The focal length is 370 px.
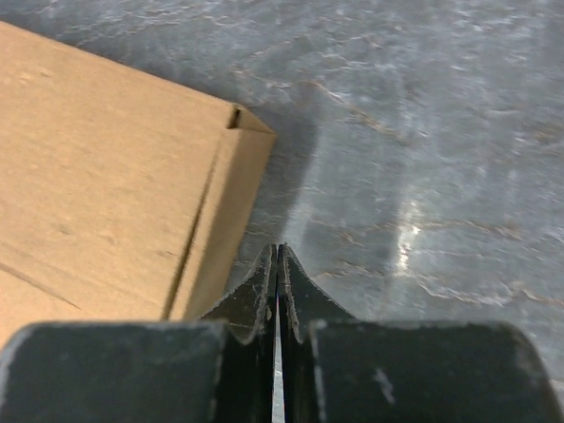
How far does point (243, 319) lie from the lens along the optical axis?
0.079 metres

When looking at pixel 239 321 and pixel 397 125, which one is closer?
pixel 239 321

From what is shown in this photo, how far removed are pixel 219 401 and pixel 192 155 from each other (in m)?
0.097

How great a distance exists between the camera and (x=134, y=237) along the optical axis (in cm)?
13.2

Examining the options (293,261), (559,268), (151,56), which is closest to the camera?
(293,261)

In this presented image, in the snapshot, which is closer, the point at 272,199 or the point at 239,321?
the point at 239,321

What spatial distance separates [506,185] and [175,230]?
0.135m

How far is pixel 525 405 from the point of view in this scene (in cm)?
3.0

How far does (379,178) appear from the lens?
0.166m

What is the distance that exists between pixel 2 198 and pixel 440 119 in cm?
18.0

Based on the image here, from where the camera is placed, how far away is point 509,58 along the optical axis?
149 mm

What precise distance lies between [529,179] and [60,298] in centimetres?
19.4

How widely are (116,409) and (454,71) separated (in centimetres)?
16.8

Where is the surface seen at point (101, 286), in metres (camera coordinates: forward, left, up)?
(0.137, 0.067, -0.028)

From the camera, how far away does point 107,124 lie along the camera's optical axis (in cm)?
13.0

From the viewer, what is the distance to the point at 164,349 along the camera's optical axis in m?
0.033

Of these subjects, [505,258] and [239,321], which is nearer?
[239,321]

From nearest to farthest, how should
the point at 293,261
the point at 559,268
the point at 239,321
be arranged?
the point at 239,321 < the point at 293,261 < the point at 559,268

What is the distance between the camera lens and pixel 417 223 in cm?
16.5

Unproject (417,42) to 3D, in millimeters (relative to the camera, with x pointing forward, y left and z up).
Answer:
(156, -57, 72)

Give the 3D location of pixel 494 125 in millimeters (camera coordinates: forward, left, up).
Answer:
(153, -88, 36)

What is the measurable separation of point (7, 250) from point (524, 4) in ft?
0.741

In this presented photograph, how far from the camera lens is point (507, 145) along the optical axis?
15.3cm
